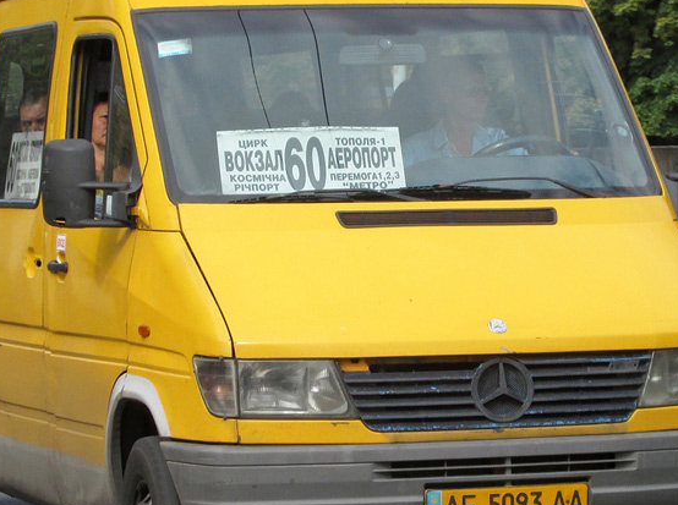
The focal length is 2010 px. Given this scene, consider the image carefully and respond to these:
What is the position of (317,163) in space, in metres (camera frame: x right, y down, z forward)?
(-0.07, -0.30, 6.68)

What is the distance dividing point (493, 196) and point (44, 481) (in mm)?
2090

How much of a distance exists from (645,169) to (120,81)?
1.86 metres

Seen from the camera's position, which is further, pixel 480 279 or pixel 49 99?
pixel 49 99

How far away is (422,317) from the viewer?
6.09 metres

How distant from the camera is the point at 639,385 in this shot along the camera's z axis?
627 centimetres

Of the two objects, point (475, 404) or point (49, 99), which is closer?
point (475, 404)

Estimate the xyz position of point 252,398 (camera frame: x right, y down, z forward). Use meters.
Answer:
(-0.26, 0.44, 6.02)

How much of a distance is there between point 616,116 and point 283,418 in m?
1.90

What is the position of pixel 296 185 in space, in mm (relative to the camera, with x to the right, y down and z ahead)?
(-139, -222, 6619)

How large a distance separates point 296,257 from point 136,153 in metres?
0.79

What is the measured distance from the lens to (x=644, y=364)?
627 centimetres

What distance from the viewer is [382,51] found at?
23.0 ft

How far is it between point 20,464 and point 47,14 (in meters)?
1.74

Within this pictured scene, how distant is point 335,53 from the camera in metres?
6.96

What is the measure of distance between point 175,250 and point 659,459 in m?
1.65

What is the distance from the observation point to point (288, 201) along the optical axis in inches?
258

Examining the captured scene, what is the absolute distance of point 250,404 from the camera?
602cm

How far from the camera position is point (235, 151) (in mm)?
6680

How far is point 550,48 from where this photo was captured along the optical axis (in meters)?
7.29

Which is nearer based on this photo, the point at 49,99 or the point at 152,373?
the point at 152,373
